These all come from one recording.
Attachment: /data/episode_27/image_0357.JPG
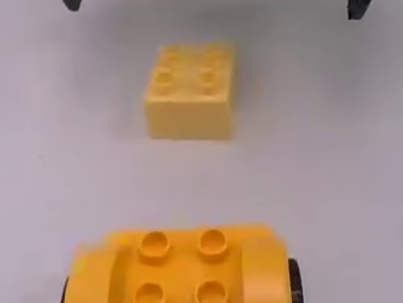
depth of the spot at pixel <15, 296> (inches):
7
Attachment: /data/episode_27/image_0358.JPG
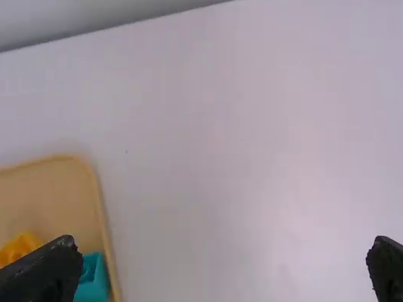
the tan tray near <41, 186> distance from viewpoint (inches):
12
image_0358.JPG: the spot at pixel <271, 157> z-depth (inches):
12
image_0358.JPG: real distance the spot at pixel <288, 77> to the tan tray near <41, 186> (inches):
11
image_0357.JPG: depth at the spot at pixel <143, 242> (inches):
6
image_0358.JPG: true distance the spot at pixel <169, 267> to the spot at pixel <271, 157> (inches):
6
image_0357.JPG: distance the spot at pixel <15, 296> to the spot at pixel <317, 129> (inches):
5
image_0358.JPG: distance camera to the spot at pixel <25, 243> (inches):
11
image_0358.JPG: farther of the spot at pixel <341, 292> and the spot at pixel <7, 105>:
spot at pixel <7, 105>
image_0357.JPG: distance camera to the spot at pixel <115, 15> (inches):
11
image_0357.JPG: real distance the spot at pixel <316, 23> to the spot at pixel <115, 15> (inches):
4
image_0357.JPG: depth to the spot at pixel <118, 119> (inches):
9
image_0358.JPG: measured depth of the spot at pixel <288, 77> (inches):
13
